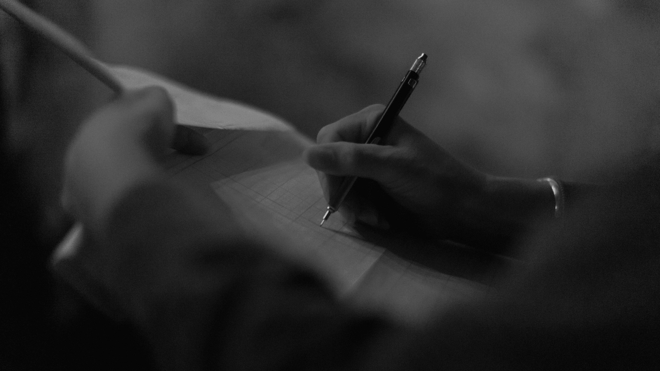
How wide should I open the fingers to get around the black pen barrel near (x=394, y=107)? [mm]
Approximately 11 millimetres.
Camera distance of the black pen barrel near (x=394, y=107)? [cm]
Approximately 44.3 centimetres.
